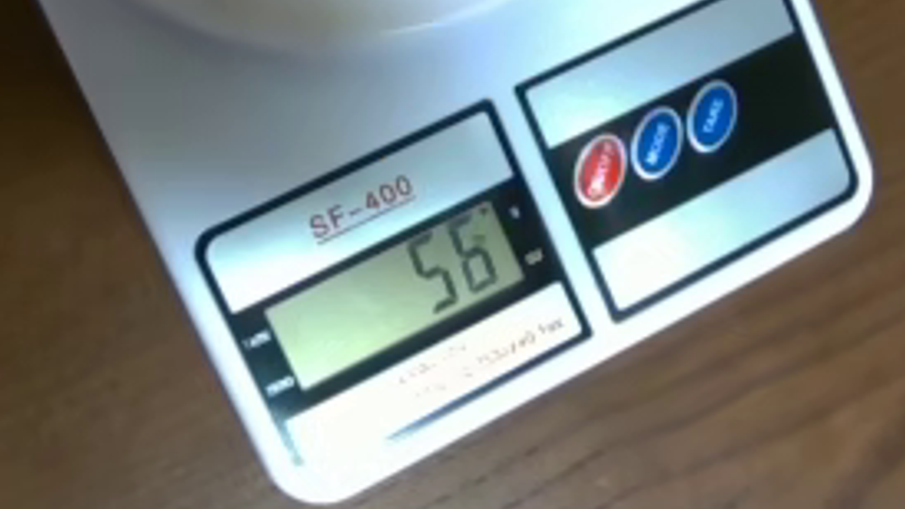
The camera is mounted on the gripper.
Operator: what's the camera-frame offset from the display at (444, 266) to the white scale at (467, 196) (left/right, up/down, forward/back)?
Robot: right: 5 millimeters, up: 15 millimeters, back: 0 millimeters
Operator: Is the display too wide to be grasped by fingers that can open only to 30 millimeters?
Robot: nope
